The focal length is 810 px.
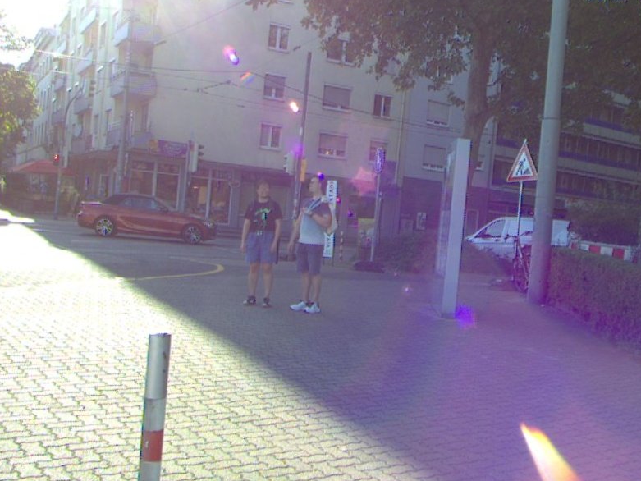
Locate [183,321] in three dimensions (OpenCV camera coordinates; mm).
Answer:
(-1523, 876, 9190)

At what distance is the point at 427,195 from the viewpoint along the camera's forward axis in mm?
51953

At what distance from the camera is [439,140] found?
171 ft

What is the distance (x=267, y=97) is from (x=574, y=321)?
36712 mm

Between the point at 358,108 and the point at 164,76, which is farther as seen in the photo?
the point at 358,108

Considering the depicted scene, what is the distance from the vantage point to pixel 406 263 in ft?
74.5

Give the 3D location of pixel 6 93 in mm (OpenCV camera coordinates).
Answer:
(-15656, -7066, 42143)

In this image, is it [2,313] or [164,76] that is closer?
[2,313]

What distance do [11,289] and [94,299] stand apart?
1208mm

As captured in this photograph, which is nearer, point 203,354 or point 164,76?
point 203,354

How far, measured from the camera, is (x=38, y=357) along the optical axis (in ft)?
22.4

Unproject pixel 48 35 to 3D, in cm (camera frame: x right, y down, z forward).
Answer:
(-2429, -1763, 7509)

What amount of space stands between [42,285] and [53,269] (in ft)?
7.10

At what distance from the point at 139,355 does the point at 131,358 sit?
0.54 feet

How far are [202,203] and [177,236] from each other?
77.4 ft

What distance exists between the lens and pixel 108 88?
1893 inches

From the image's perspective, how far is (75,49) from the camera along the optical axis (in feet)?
203

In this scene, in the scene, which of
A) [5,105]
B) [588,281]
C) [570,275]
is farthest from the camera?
[5,105]

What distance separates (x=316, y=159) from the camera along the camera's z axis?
4805cm

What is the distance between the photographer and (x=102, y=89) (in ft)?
163

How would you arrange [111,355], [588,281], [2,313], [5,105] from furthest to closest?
[5,105]
[588,281]
[2,313]
[111,355]

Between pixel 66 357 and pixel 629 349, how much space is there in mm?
6017

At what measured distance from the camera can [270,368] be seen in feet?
23.2
